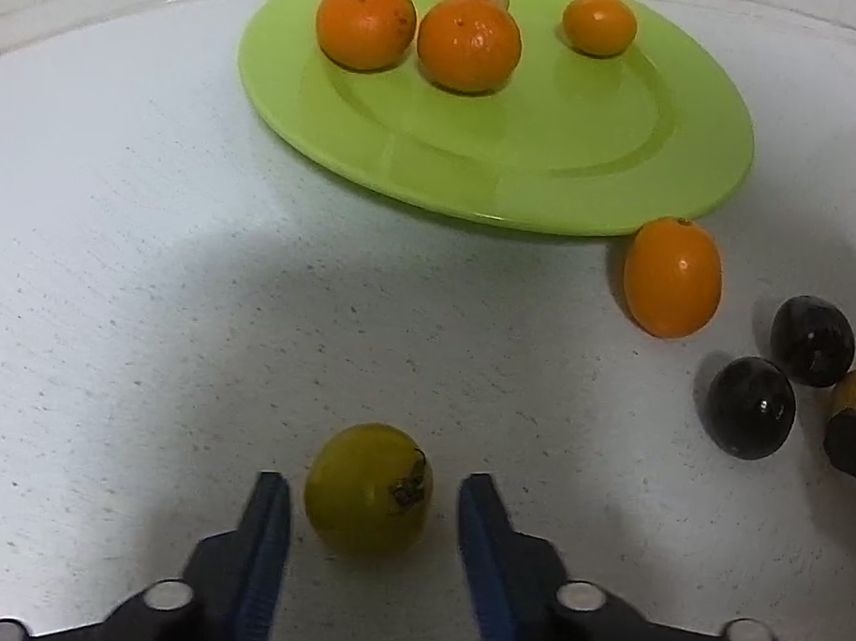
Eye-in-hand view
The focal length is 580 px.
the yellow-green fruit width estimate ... 2.6 centimeters
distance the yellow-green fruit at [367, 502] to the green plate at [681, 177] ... 15.5 centimeters
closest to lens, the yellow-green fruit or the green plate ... the yellow-green fruit
